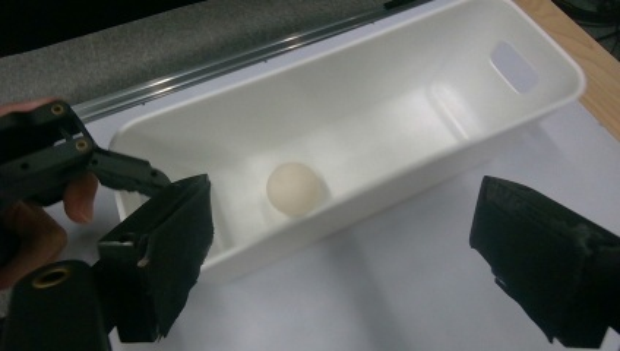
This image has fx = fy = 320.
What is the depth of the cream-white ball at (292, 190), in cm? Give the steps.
True size ≈ 4.2 cm
Edge pixels: (280, 209), (308, 168)
Apparent size = √((308 - 280)² + (209 - 168)²) = 50 px
Distance = focal length × true size / apparent size = 320 × 4.2 / 50 = 26.9 cm
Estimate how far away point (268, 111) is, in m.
0.229
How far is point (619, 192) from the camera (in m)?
0.262
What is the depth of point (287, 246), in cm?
20.9
